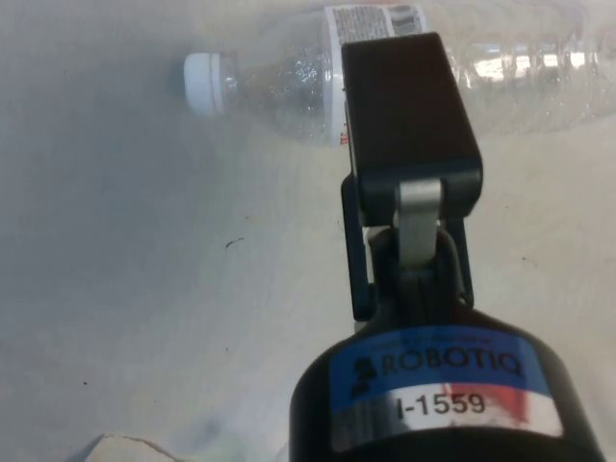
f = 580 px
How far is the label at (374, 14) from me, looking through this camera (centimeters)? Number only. 29.1
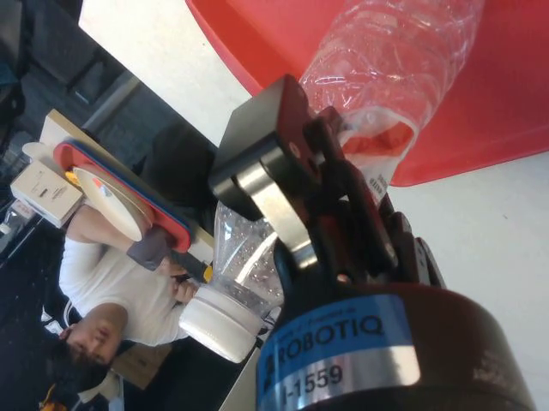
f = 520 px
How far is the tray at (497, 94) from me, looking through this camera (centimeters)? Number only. 34.5
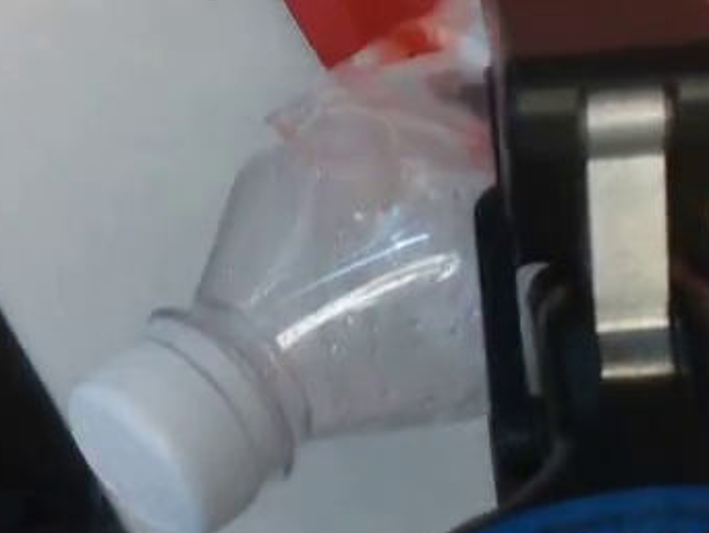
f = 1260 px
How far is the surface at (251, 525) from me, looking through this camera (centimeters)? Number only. 62.4
